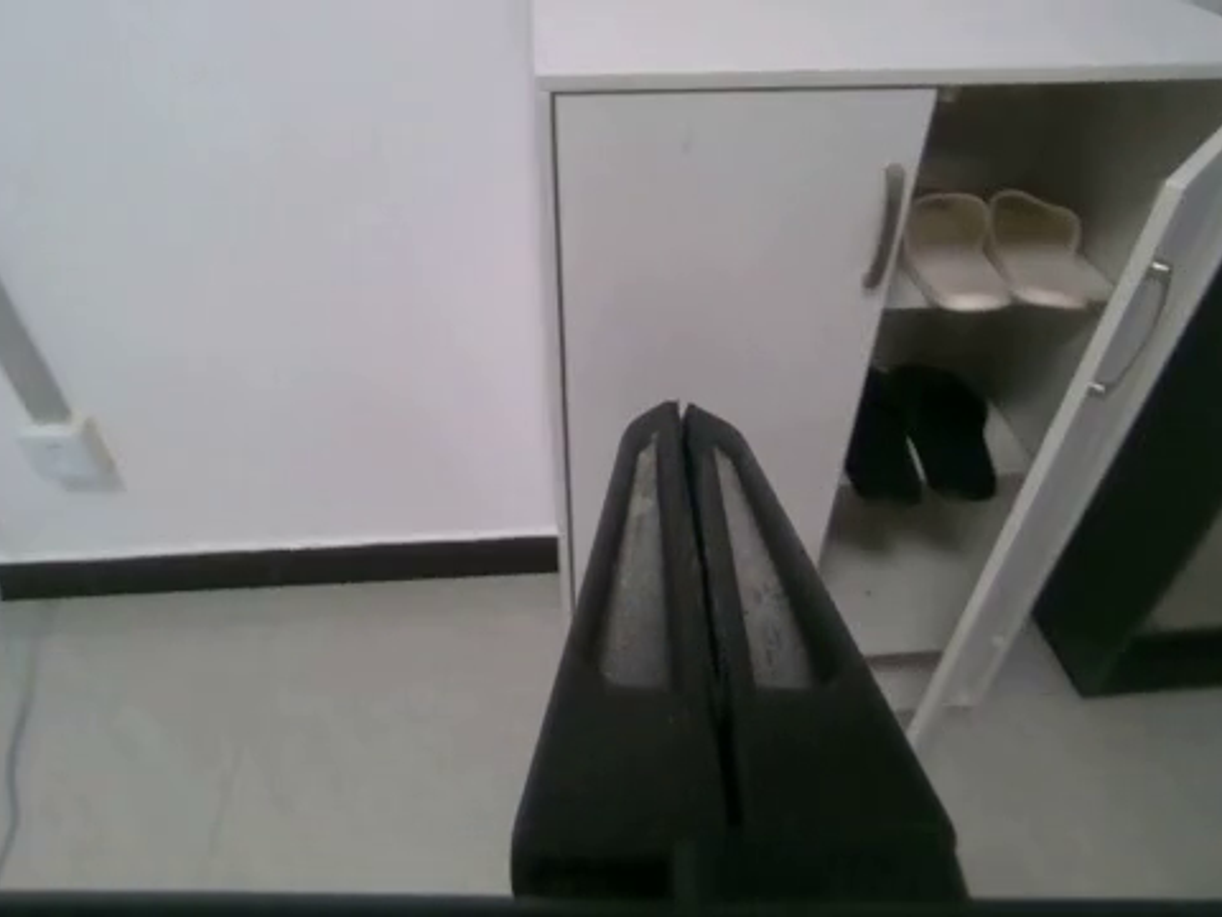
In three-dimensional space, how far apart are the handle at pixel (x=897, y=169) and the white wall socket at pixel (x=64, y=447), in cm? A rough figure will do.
85
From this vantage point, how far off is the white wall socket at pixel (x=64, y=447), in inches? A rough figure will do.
34
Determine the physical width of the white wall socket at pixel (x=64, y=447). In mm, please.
76
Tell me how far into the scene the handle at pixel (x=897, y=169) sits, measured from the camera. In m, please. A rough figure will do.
0.50
